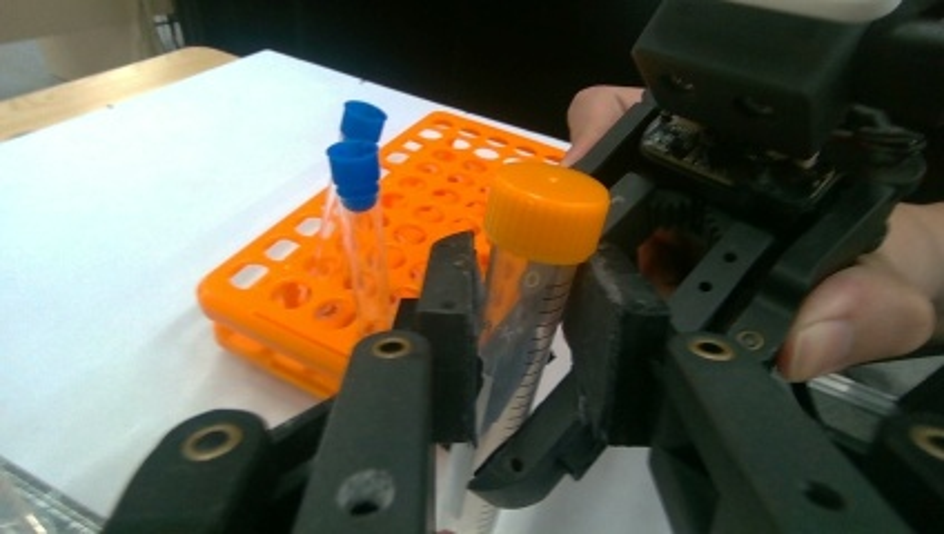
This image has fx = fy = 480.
Would the cap go between two walls 34 millimetres apart? Write 1 for yes and 0 for no. 1
Work out how far the cap is from the camera's viewpoint. Report lengths in millimeters. 80 millimetres.
